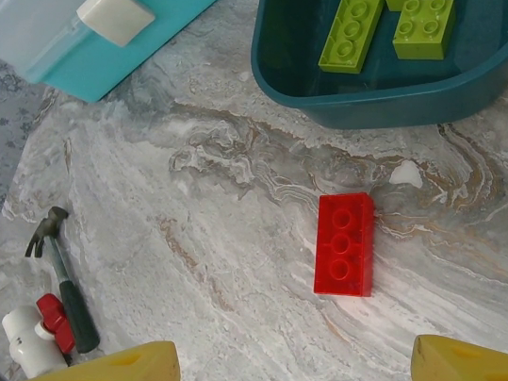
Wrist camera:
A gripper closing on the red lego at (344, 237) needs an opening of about 0.03 meters.
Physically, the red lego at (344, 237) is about 0.06 meters in length.
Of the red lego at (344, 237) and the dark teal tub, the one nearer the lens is the dark teal tub.
